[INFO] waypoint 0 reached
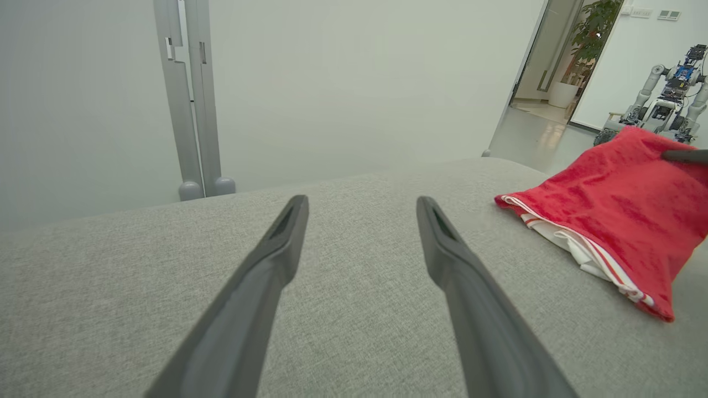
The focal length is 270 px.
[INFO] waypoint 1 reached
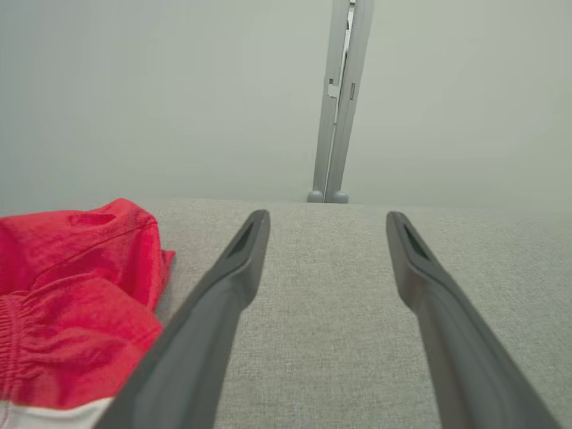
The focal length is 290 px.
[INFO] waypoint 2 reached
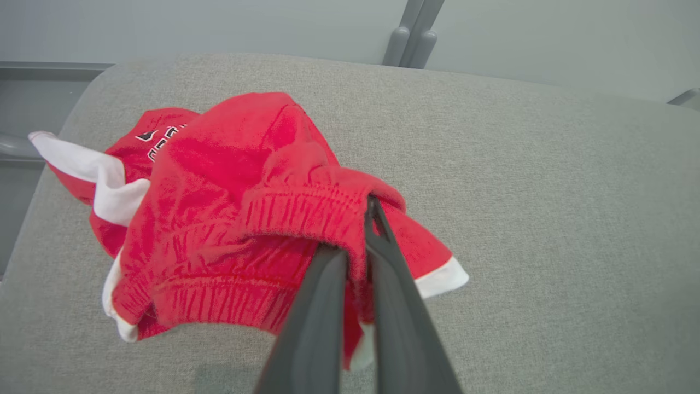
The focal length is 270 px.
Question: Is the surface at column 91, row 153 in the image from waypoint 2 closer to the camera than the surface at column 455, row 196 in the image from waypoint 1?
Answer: yes

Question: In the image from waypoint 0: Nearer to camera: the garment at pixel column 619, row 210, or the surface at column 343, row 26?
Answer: the garment at pixel column 619, row 210

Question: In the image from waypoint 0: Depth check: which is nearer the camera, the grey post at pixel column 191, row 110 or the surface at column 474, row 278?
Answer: the surface at column 474, row 278

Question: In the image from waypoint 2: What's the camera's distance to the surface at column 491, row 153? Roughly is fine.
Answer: 0.30 metres

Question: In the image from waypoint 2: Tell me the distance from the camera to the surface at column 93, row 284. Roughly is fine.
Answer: 0.19 metres

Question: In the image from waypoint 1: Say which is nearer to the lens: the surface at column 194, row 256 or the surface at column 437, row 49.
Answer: the surface at column 194, row 256

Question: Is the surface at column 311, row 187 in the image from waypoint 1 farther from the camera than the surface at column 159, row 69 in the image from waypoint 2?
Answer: yes

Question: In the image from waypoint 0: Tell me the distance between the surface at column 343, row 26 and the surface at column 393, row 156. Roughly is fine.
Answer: 0.38 metres

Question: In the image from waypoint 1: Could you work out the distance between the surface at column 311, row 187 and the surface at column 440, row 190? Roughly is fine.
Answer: 0.35 metres

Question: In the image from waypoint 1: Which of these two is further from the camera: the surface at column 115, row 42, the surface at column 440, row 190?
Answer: the surface at column 440, row 190

